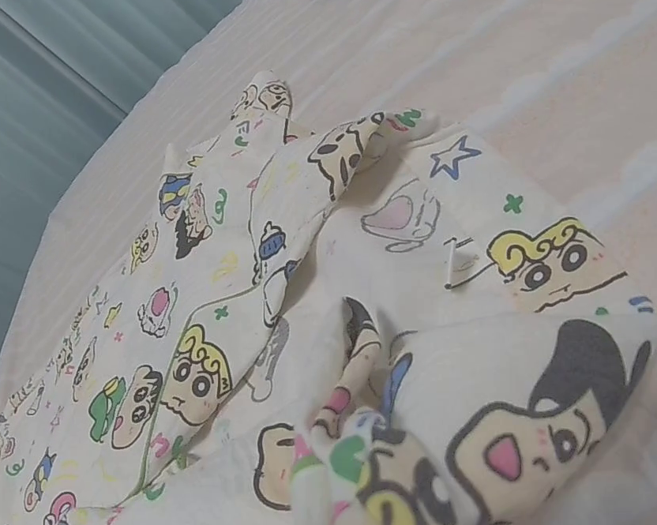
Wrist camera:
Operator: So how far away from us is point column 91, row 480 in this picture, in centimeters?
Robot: 22.1cm
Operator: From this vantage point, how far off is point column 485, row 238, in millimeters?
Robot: 138mm
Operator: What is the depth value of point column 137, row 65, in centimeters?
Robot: 133.9cm
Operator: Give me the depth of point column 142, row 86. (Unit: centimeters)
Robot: 138.4cm
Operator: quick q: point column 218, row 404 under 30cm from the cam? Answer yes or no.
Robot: yes
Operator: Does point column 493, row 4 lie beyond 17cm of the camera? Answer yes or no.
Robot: yes
